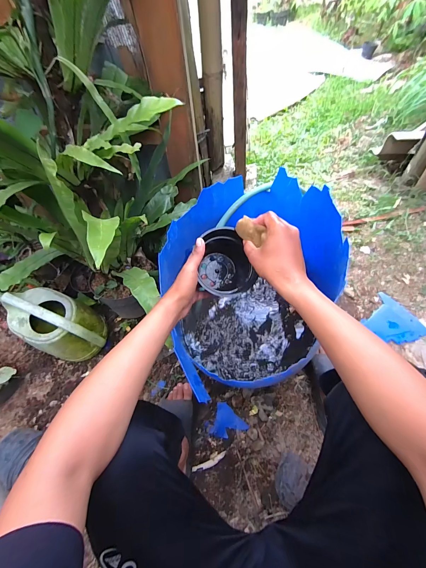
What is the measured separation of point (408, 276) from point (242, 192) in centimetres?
74.6

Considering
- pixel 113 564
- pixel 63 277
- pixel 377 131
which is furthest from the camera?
pixel 377 131

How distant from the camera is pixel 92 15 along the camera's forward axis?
1.744 feet

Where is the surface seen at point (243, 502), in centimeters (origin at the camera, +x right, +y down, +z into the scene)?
(8.2, 57.9, 69.0)

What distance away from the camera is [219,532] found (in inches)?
17.28

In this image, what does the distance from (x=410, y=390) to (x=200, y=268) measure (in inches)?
15.59

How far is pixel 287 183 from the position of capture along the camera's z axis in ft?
2.450

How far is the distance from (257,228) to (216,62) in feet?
2.291

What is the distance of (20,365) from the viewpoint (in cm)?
92.7

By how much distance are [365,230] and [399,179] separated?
1.058 ft

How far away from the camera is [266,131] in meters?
1.855

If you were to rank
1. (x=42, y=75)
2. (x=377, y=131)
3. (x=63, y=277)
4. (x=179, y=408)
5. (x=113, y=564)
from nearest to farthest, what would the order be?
1. (x=113, y=564)
2. (x=42, y=75)
3. (x=179, y=408)
4. (x=63, y=277)
5. (x=377, y=131)

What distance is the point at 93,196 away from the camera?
70.8cm

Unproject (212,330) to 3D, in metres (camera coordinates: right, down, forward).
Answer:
(-0.002, 0.150, 0.830)

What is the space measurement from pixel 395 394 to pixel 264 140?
1859mm

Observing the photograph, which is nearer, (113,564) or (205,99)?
(113,564)

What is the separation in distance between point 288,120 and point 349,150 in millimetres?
633

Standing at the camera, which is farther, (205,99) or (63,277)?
(63,277)

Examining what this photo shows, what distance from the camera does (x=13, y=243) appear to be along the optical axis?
1.067 m

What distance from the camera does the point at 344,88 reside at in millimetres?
1935

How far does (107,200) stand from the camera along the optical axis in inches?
35.45

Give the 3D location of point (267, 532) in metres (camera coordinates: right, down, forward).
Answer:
(0.093, 0.422, 0.442)
